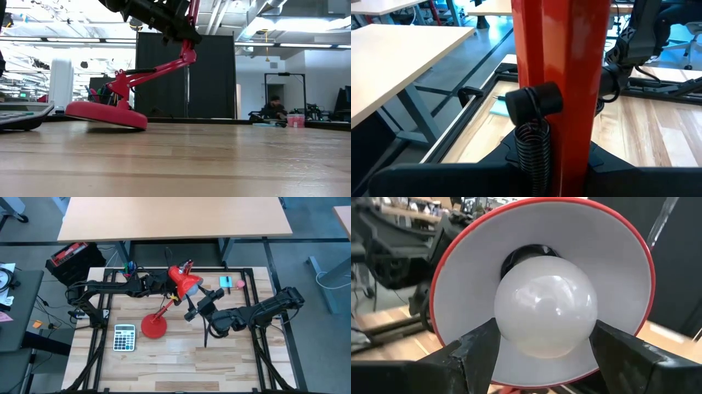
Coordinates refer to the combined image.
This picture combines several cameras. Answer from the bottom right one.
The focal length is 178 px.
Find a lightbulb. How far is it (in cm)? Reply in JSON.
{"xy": [544, 307], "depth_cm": 8.6}
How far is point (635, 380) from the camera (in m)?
0.07
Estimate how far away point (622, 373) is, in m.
0.07
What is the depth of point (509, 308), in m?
0.09
